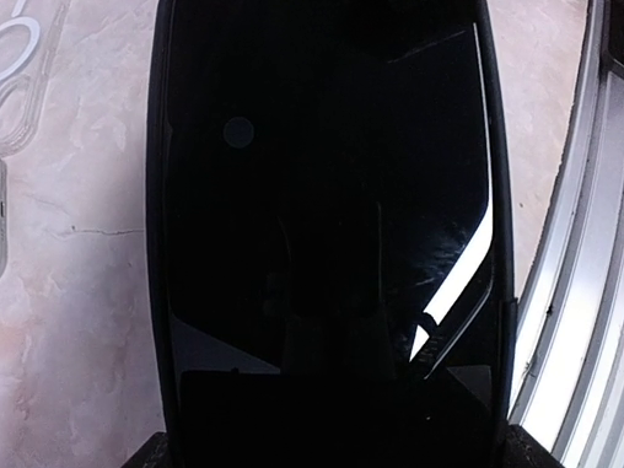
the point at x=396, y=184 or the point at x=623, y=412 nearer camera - The point at x=396, y=184
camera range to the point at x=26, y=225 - 0.183 meters
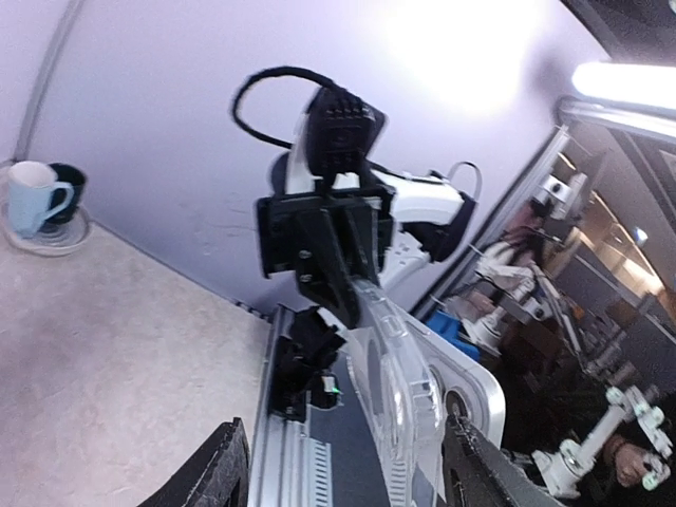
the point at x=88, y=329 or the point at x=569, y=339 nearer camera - The point at x=88, y=329
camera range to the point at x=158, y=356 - 0.510 meters
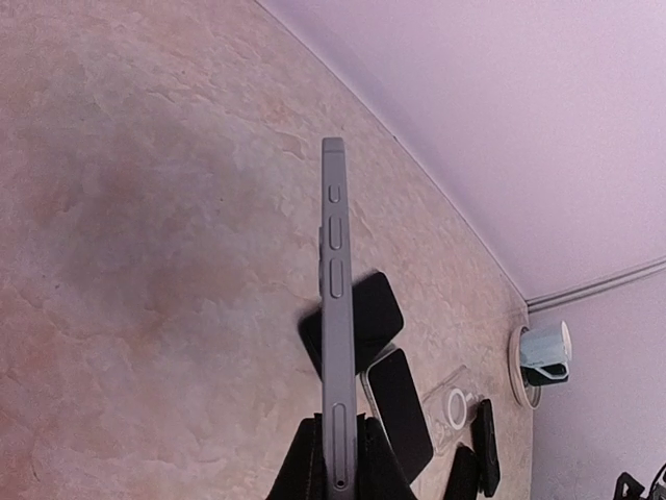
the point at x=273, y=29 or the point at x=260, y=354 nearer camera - The point at x=260, y=354
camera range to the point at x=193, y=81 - 0.300 meters
